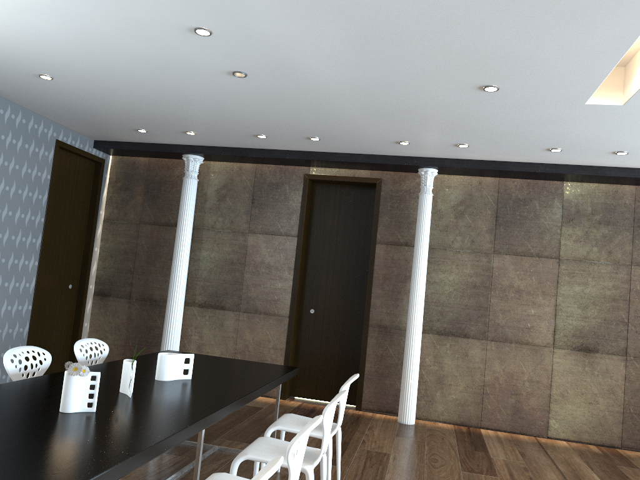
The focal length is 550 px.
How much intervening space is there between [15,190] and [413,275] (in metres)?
4.43

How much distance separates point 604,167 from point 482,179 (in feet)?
4.20

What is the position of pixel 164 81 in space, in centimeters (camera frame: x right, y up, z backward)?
(-130, 133, -465)

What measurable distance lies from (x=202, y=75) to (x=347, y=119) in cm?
143

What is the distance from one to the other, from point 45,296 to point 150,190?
1.84 metres

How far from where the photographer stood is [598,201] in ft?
20.6

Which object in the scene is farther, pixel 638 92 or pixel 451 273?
pixel 451 273

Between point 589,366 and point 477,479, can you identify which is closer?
point 477,479

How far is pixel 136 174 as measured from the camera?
24.5 ft

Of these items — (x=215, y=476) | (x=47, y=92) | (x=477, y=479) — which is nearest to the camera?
(x=215, y=476)

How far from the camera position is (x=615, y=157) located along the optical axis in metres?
5.52

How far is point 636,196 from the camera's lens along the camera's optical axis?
20.4ft

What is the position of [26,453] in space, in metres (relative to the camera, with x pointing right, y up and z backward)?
(-1.05, -0.76, -1.99)

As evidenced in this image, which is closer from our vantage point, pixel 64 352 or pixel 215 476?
pixel 215 476

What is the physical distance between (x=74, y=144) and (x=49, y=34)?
3.08 m

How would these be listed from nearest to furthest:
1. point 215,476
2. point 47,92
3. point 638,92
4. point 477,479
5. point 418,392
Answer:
point 215,476 < point 638,92 < point 477,479 < point 47,92 < point 418,392

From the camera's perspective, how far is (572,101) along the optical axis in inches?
164

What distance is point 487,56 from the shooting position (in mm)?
3552

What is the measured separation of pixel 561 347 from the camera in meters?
6.21

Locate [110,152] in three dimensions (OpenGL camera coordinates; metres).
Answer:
(-2.78, 1.15, -7.34)

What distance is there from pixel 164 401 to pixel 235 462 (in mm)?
527

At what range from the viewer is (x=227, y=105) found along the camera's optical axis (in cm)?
512

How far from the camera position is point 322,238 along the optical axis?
7113 mm
